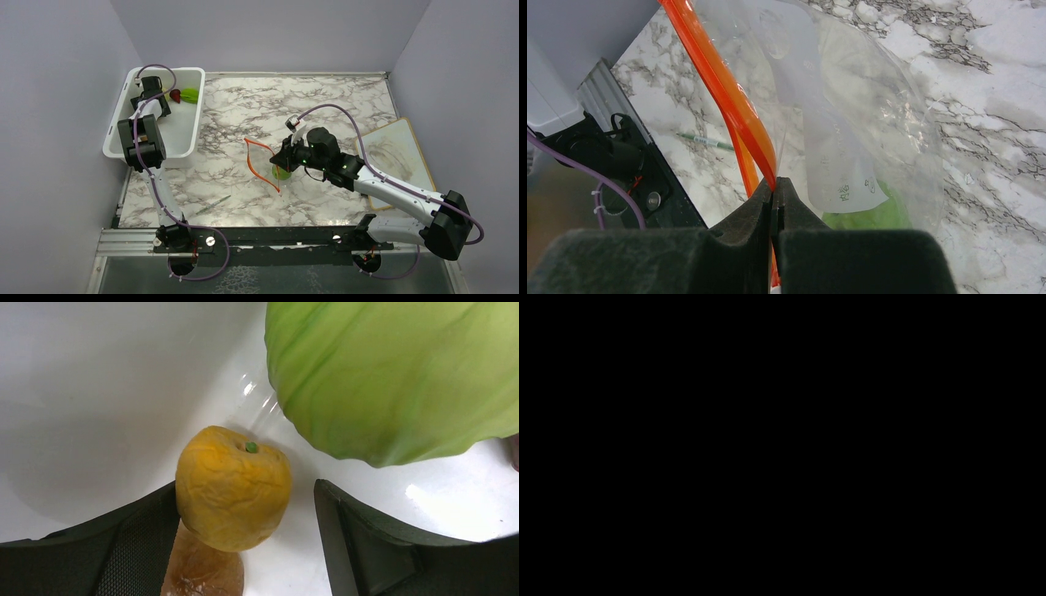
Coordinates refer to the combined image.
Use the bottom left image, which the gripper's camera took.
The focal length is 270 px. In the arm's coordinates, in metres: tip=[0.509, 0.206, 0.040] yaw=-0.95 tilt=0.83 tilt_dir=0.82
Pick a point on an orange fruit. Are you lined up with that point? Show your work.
Orange fruit: at (233, 489)
Going straight down, the gripper lands at: (248, 485)
Offset right in the image ≈ 0.003 m
Offset up in the image ≈ 0.005 m
Image right, in the arm's axes = (cos(yaw), sin(yaw)) = (cos(-0.95), sin(-0.95)) = (0.582, -0.813)
Image up, in the arm's axes = (-sin(yaw), cos(yaw)) = (0.813, 0.582)
Move = offset right · image right + offset up · image up = 0.003 · (0.582, -0.813) + 0.005 · (0.813, 0.582) = (0.006, 0.000) m
Goal = tip + move = (0.509, 0.206) + (0.006, 0.000) = (0.515, 0.206) m
Distance to move = √(0.006² + 0.000²) = 0.006 m
Lined up (within 0.02 m)? 0.006 < 0.02, so yes
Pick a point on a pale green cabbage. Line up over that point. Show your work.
Pale green cabbage: at (391, 375)
Going straight down, the gripper lands at: (248, 485)
Offset right in the image ≈ 0.056 m
Offset up in the image ≈ 0.044 m
Image right, in the arm's axes = (cos(yaw), sin(yaw)) = (cos(-0.95), sin(-0.95)) = (0.582, -0.813)
Image up, in the arm's axes = (-sin(yaw), cos(yaw)) = (0.813, 0.582)
Move = offset right · image right + offset up · image up = 0.056 · (0.582, -0.813) + 0.044 · (0.813, 0.582) = (0.068, -0.020) m
Goal = tip + move = (0.509, 0.206) + (0.068, -0.020) = (0.577, 0.186) m
Distance to move = √(0.068² + (-0.020)²) = 0.071 m
Lined up before moving (within 0.02 m)? 0.071 ≥ 0.02, so no
